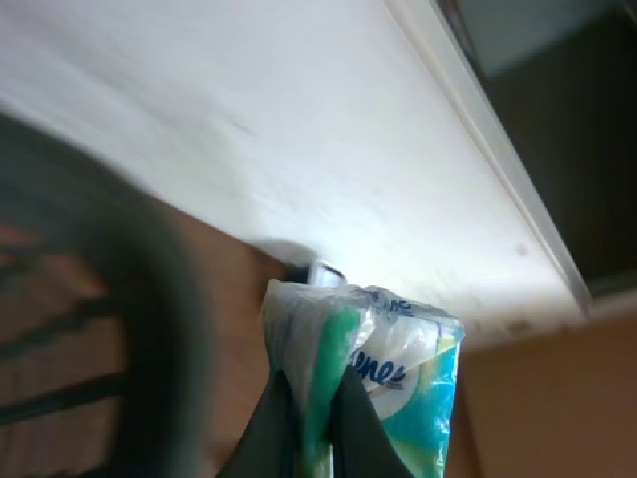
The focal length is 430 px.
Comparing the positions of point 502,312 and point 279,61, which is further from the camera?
point 502,312

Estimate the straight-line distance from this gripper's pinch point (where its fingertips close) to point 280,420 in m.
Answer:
0.022

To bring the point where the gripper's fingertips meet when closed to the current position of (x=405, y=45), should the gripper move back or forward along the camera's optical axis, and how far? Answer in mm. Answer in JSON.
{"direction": "forward", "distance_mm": 301}

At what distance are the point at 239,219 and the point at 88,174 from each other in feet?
0.680

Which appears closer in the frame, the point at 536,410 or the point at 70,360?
the point at 70,360

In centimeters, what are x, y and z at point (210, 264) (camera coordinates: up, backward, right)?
(-3.6, -59.6, -14.9)

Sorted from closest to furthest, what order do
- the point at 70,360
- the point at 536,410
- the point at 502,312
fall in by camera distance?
the point at 70,360 < the point at 502,312 < the point at 536,410

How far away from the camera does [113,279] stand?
46.8 centimetres

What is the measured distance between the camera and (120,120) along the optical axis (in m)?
0.451

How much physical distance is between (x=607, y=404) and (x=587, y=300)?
253 mm

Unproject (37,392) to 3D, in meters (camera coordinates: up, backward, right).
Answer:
(-0.134, -0.372, -0.245)

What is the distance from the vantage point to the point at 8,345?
1.199 feet

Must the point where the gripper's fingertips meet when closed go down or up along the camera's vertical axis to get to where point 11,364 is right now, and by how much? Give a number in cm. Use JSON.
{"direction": "down", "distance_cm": 7.3}

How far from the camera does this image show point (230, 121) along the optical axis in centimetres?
46.1

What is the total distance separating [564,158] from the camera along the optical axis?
1237 mm

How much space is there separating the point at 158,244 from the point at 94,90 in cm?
19.2

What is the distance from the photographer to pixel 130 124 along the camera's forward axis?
0.457 meters

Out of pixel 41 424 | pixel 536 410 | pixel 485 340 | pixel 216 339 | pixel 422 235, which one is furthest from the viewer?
pixel 485 340

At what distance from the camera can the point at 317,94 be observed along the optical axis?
438 millimetres

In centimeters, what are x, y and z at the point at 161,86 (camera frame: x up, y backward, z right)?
(14.8, -41.7, -15.3)

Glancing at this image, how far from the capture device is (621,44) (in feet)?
4.158

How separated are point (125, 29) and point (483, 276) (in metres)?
0.730

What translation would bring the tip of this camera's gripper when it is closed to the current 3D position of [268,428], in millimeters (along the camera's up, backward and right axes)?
(3, 26, -7)

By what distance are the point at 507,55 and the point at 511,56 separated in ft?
0.065

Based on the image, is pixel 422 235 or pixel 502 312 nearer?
pixel 422 235

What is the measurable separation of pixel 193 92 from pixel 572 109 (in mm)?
1259

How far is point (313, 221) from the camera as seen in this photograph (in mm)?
638
